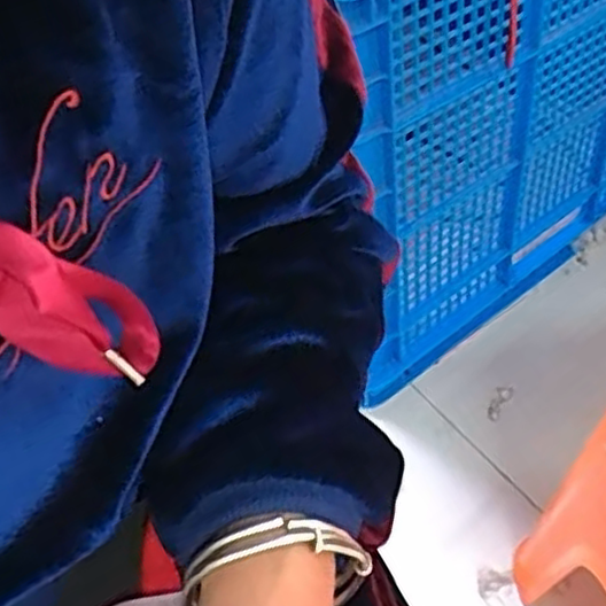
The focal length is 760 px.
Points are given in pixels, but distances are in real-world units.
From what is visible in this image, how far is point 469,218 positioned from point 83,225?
0.625m

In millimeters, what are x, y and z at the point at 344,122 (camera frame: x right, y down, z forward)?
(21, -89, 367)

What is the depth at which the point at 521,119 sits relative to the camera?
75.2 centimetres

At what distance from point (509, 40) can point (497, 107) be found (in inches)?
3.27

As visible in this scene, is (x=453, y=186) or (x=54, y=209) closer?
(x=54, y=209)

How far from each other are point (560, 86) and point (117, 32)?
0.645 meters

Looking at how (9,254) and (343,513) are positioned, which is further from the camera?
(343,513)

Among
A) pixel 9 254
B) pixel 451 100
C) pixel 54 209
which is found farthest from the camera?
pixel 451 100

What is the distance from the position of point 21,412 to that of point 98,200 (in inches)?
2.96

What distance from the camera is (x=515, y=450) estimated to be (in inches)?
33.33

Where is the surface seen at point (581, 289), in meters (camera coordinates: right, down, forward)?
(0.366, -0.017, 0.974)

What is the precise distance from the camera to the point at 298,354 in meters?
0.328

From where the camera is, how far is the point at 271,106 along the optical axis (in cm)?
31.0

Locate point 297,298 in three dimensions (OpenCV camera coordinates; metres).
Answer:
(-0.001, -0.003, 0.340)

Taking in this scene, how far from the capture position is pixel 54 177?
9.43 inches

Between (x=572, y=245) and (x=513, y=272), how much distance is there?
106 mm

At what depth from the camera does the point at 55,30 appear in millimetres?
224

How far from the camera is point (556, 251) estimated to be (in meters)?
0.996

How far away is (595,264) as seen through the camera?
98.6 centimetres

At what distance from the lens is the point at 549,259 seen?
39.12 inches

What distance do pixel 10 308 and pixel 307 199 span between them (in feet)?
0.504

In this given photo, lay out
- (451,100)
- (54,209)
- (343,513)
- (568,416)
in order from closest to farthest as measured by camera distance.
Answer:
(54,209) < (343,513) < (451,100) < (568,416)

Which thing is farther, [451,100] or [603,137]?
[603,137]
